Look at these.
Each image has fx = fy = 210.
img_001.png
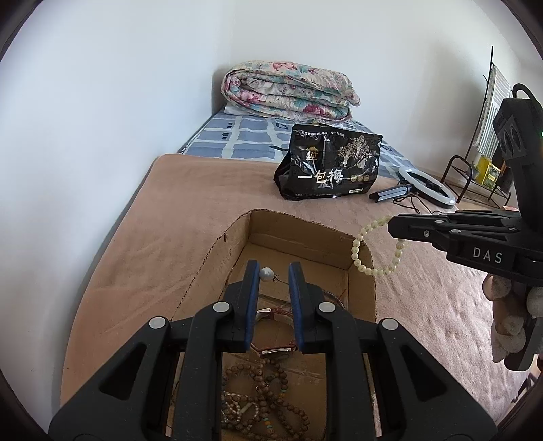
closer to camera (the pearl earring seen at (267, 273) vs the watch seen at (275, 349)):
The pearl earring.
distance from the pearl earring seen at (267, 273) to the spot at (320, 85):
41.6 inches.
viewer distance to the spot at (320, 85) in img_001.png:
35.5 inches.
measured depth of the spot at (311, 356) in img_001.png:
7.3 inches.
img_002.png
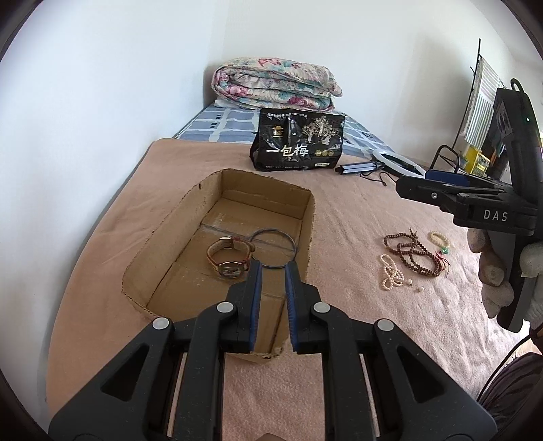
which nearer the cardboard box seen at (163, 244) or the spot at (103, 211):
The cardboard box seen at (163, 244).
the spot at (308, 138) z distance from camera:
19.3 inches.
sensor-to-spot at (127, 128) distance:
14.5 inches.
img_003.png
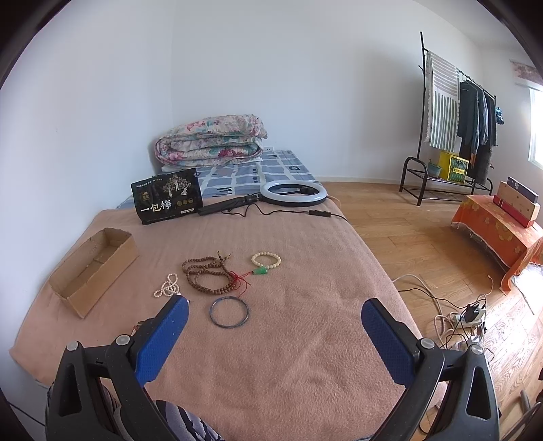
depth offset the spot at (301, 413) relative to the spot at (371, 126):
-56.6 inches.
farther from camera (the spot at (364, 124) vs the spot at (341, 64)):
The spot at (364, 124).
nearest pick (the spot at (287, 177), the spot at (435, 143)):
The spot at (287, 177).
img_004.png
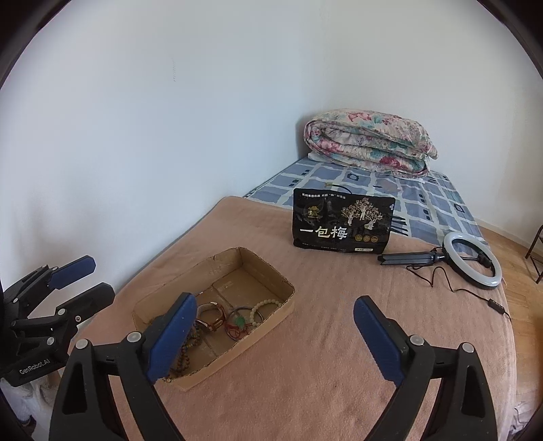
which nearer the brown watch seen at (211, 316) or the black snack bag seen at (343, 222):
The brown watch.
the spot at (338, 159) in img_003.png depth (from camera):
71.9 inches.
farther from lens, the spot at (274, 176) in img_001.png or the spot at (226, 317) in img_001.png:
The spot at (274, 176) in img_001.png.
